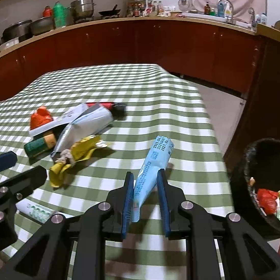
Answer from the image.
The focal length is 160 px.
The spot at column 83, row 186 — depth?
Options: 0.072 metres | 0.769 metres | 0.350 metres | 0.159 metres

0.159 metres

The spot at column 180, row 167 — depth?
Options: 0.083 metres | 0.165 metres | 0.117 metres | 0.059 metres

0.165 metres

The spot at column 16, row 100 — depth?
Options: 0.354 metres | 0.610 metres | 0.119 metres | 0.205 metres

0.354 metres

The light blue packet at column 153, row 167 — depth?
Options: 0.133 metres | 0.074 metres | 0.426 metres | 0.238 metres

0.133 metres

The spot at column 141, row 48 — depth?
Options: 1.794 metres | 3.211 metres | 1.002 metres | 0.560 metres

1.794 metres

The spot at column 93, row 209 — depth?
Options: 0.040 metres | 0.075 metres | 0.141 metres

0.075 metres

